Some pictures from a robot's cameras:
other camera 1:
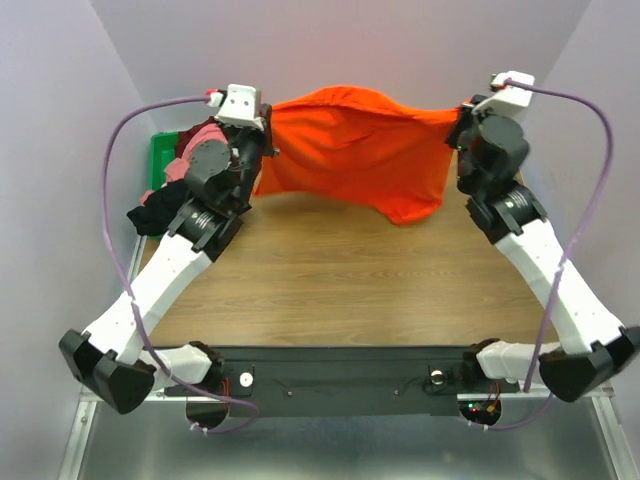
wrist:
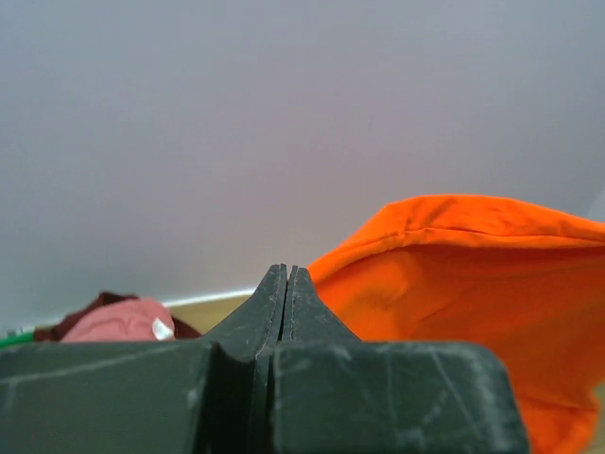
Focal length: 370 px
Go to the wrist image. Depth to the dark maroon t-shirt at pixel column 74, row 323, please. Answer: 53.7 centimetres
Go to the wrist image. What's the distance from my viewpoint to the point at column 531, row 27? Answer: 50.5 centimetres
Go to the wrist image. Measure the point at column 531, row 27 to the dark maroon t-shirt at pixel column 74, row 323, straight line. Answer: 77.3 centimetres
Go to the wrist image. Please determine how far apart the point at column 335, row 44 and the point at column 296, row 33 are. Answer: 5.2 centimetres
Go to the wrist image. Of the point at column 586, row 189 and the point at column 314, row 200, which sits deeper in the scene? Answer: the point at column 586, row 189
